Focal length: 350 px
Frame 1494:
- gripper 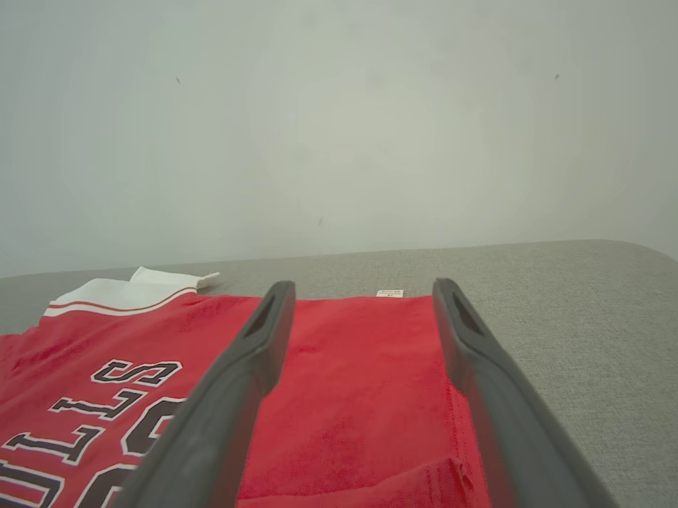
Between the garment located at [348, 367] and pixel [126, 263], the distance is 25 in.
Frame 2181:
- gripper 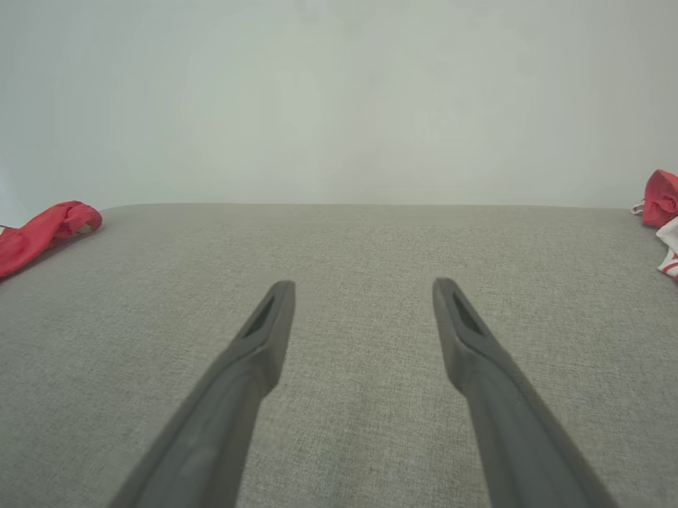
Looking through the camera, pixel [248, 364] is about 3 in away.
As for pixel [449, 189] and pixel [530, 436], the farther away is pixel [449, 189].
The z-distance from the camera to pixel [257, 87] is 24 in.
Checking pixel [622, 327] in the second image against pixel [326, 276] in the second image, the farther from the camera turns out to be pixel [326, 276] in the second image.
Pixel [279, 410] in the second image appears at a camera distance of 8 in.
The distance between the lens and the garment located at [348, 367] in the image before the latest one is 10 in.
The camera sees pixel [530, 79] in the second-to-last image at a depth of 19 in.
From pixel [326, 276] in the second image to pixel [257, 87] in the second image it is 18 in.
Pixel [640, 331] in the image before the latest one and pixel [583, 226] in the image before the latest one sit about 15 in from each other.
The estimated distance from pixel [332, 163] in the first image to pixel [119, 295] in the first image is 14 in.
